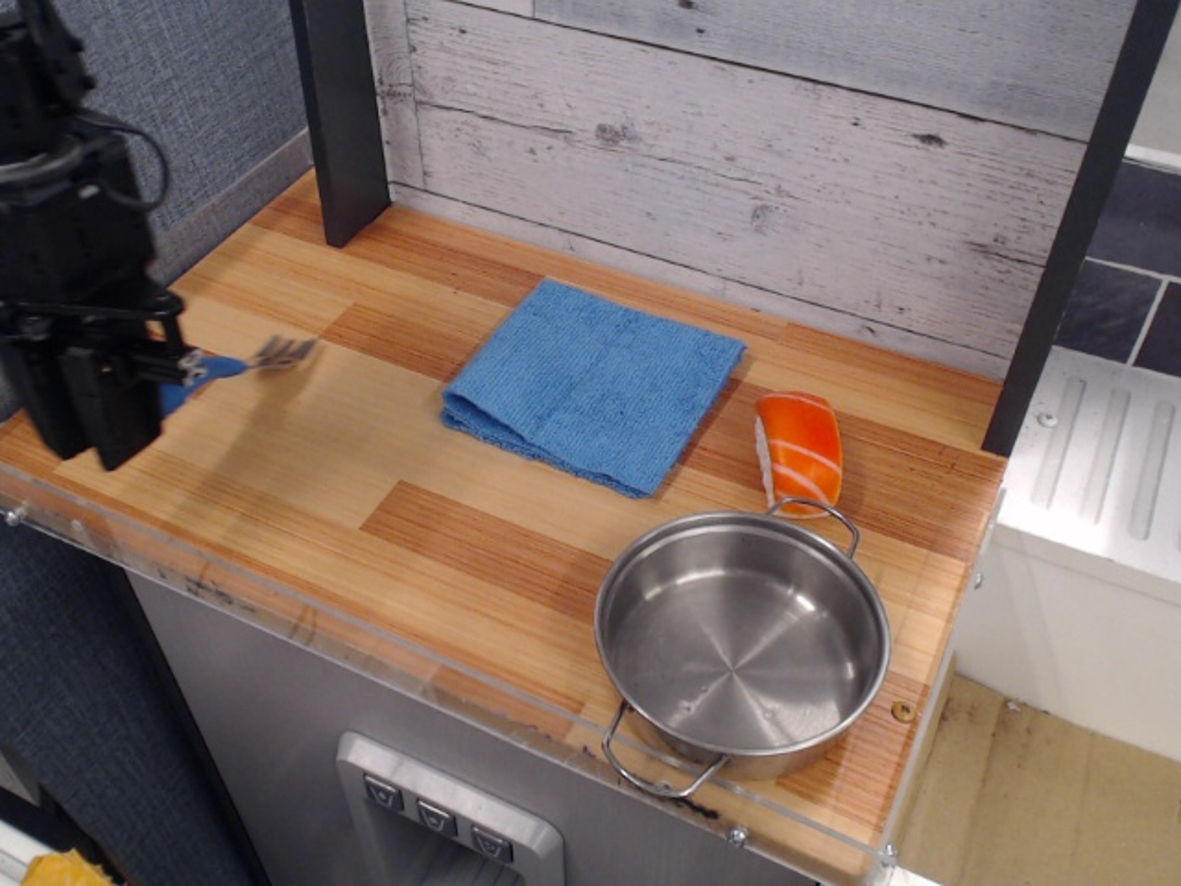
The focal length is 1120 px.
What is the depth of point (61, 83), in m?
0.342
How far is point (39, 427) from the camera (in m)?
0.398
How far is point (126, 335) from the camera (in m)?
0.376
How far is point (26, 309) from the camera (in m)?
0.366
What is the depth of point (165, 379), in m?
0.371
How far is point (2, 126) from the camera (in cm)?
33.6
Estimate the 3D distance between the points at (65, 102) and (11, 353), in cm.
8.9
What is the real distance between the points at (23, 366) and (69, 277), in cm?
4.2
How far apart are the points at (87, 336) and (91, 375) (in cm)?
1.3
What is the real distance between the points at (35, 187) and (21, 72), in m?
0.034
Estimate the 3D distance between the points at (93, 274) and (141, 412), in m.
0.054
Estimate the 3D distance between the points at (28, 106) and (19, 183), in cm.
2.3
